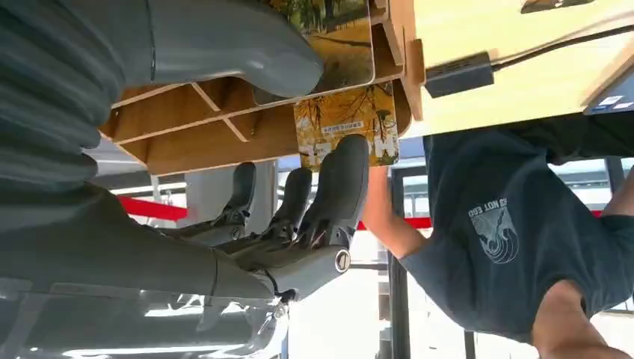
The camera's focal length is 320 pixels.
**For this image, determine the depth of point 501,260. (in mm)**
about 614 millimeters

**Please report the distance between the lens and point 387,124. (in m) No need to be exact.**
about 0.16 meters

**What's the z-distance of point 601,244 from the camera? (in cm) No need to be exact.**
about 66 centimeters

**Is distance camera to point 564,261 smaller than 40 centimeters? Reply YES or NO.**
NO

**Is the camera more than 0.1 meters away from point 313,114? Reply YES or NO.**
YES

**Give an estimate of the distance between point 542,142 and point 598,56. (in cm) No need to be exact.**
about 43 centimeters

